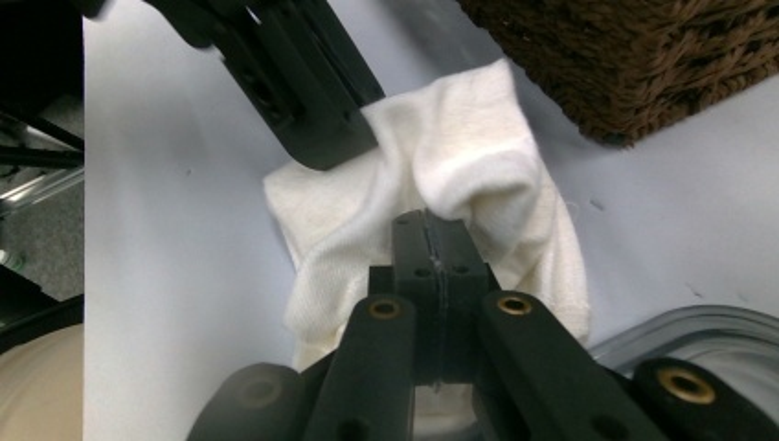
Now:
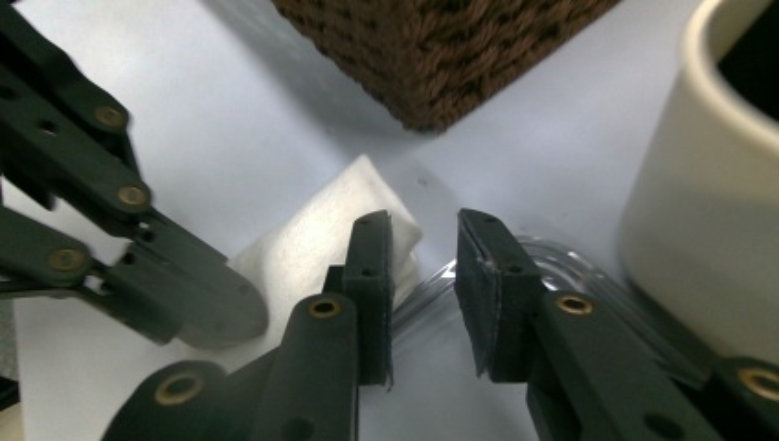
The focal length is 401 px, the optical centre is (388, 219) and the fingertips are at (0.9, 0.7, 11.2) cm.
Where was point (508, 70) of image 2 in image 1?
[735, 81]
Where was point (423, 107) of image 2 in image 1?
[629, 111]
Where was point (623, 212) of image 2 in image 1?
out of view
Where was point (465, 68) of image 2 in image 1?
[699, 71]
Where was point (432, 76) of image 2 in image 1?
[661, 74]
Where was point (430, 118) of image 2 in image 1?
[629, 127]
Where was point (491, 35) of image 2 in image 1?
[752, 31]
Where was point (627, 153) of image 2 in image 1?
out of view
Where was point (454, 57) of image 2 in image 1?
[696, 54]
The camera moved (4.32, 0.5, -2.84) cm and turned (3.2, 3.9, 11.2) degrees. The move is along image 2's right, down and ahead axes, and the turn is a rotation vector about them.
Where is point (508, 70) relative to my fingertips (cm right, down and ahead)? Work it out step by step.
In image 1: (735, 81)
Lens distortion: small
With the camera's turn undone = (735, 81) rotated by (-3.2, -3.9, -11.2) degrees = (655, 55)
Shift in x = 655 - 508 = 147 px
Pixels from centre = 655 - 388 = 267 px
Depth = (focal length * move right - pixels from centre * move ahead) / shift = (401 * 4.32 - 267 * (-2.84)) / 147 = (1732.32 - (-758.28)) / 147 = 2490.6 / 147 = 16.9 cm
Right of the camera = (x - centre x) * depth / focal length = (508 - 388) * 16.9 / 401 = 5.1 cm
Down from the camera = (y - centre y) * depth / focal length = (70 - 219) * 16.9 / 401 = -6.3 cm
From the fingertips = (right, down, depth) - fingertips = (5.1, -6.3, 16.9) - (0.9, 0.7, 11.2) = (4.2, -7.0, 5.7) cm
Between the fingers? no
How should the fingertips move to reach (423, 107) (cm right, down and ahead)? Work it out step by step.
In image 1: (629, 111)
Lens distortion: small
With the camera's turn undone = (629, 111) rotated by (-3.2, -3.9, -11.2) degrees = (568, 98)
Shift in x = 568 - 423 = 145 px
Pixels from centre = 568 - 388 = 180 px
Depth = (focal length * move right - pixels from centre * move ahead) / shift = (401 * 4.32 - 180 * (-2.84)) / 145 = (1732.32 - (-511.2)) / 145 = 2243.52 / 145 = 15.5 cm
Right of the camera = (x - centre x) * depth / focal length = (423 - 388) * 15.5 / 401 = 1.4 cm
Down from the camera = (y - centre y) * depth / focal length = (107 - 219) * 15.5 / 401 = -4.3 cm
From the fingertips = (right, down, depth) - fingertips = (1.4, -4.3, 15.5) - (0.9, 0.7, 11.2) = (0.5, -5.0, 4.3) cm
Between the fingers? no
